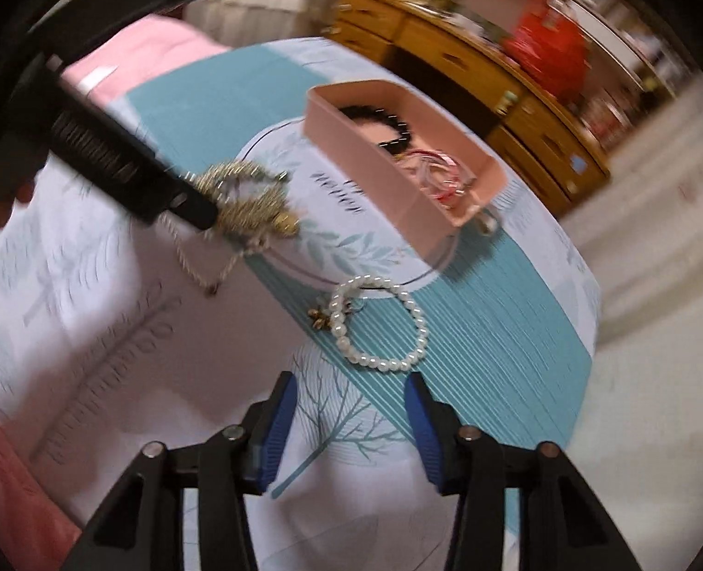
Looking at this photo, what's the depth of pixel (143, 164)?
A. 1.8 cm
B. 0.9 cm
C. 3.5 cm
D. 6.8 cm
D. 6.8 cm
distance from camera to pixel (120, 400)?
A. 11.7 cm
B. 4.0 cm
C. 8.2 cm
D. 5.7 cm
A. 11.7 cm
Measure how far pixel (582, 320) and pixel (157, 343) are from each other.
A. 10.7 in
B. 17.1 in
B. 17.1 in
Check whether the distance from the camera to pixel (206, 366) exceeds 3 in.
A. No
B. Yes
B. Yes
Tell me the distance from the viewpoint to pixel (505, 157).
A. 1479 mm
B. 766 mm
B. 766 mm
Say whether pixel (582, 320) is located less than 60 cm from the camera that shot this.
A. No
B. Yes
B. Yes
